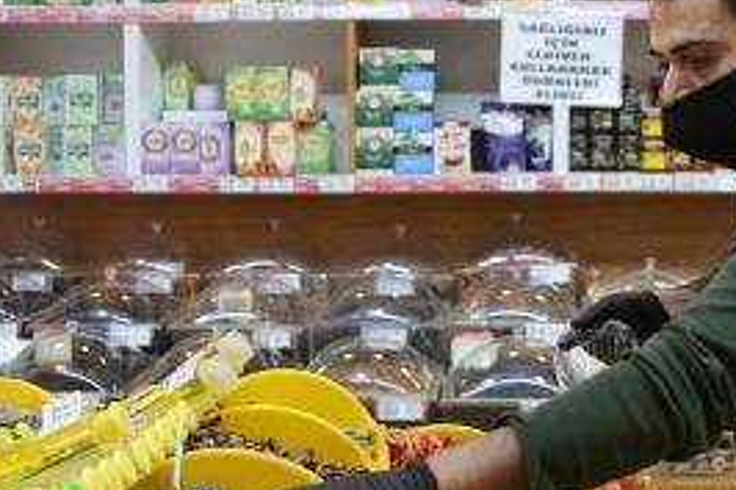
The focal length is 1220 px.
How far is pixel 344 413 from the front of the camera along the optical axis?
2.23 meters

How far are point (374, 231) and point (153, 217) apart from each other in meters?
0.68

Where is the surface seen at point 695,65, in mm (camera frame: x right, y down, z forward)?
(401, -221, 1453)

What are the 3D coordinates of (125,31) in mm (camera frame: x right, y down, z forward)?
(-641, -572, 3372)

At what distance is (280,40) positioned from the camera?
371cm

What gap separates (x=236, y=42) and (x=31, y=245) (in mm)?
859

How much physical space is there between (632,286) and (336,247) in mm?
988

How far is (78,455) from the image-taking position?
1.71m

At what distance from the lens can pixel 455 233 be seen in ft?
12.1

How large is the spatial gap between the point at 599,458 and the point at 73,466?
2.60 ft

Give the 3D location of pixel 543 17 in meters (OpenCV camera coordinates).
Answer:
(0.47, -0.60, 3.19)

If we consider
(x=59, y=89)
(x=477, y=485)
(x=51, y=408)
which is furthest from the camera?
(x=59, y=89)

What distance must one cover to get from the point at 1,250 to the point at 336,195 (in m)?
1.01

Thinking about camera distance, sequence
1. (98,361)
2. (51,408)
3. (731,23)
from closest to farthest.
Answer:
1. (731,23)
2. (51,408)
3. (98,361)

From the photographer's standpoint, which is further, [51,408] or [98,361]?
[98,361]

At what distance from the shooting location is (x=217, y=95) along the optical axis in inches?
136

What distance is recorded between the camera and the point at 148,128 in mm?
3388

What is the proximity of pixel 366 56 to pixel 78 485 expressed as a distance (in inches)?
78.4

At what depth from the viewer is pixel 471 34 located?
3600 millimetres

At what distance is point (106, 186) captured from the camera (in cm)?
340

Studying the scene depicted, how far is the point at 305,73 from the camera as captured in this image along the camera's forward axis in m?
3.33

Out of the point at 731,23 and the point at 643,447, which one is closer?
the point at 643,447
